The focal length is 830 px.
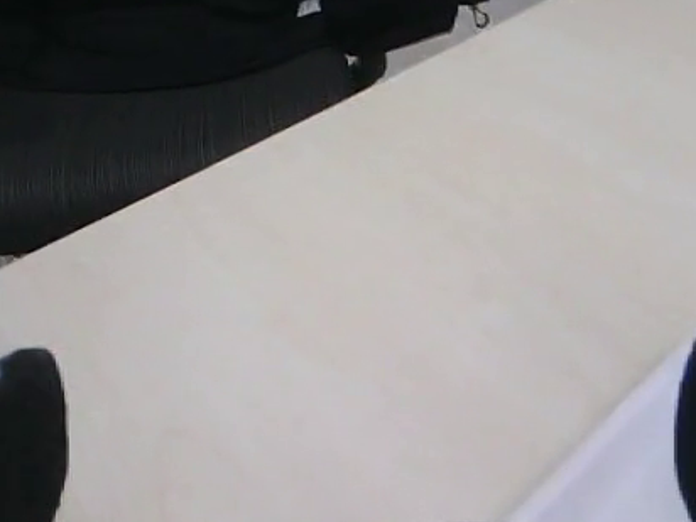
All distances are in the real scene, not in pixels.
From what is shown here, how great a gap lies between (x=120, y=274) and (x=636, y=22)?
353 mm

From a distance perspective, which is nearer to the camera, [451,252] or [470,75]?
[451,252]

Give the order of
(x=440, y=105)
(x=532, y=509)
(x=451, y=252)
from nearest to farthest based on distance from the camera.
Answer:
(x=532, y=509) → (x=451, y=252) → (x=440, y=105)

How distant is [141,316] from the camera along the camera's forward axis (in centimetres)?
38.5

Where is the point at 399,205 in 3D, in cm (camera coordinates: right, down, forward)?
(2.6, -2.8, 42.0)

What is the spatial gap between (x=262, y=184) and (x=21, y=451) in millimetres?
351

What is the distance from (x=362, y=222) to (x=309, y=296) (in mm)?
56

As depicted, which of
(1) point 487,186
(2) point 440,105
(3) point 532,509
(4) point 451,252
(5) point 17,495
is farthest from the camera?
(2) point 440,105

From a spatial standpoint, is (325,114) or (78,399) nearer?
(78,399)

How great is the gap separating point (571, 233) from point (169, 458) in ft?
0.663

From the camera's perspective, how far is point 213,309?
1.252ft

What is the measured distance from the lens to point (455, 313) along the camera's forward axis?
0.357 metres

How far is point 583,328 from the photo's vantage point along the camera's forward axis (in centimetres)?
34.0

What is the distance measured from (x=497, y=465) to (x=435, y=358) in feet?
0.180

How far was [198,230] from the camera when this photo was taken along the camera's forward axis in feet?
1.405

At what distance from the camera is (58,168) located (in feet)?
2.900

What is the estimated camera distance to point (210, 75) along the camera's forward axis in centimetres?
97.9

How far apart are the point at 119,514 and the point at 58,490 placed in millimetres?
202

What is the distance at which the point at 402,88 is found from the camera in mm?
506

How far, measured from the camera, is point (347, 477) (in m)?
0.304

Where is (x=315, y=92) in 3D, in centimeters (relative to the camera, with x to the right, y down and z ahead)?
(-3.7, -18.8, 91.6)

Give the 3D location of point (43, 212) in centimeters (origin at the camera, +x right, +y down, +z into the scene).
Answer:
(-32.0, -5.2, 87.4)

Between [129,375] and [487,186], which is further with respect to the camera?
[487,186]
